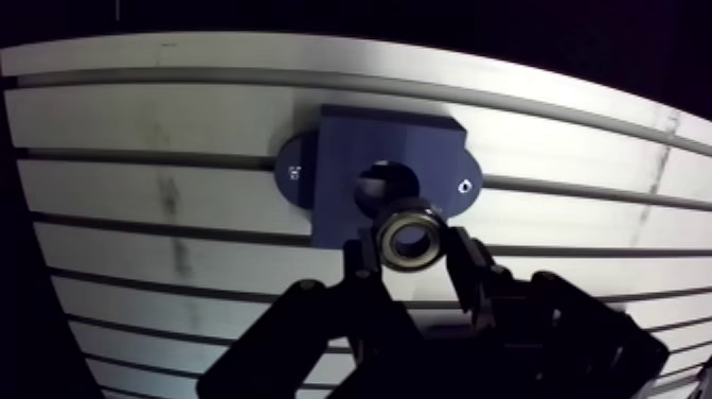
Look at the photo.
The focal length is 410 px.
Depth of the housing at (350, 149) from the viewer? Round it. about 8 inches
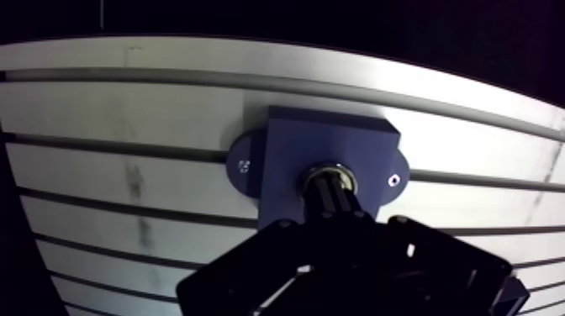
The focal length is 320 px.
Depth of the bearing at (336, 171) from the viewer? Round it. about 7 inches
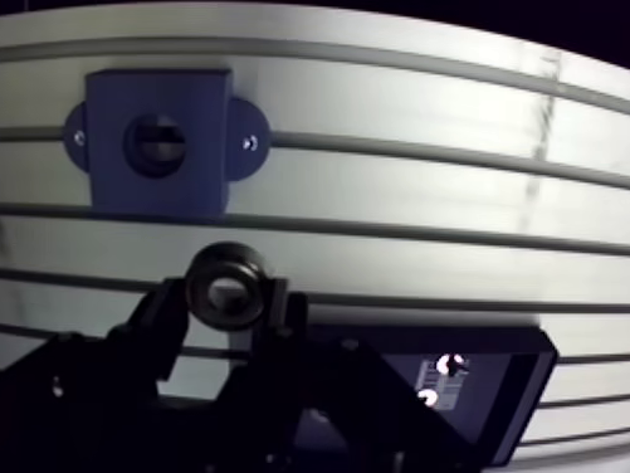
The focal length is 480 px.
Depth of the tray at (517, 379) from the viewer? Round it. about 13 inches
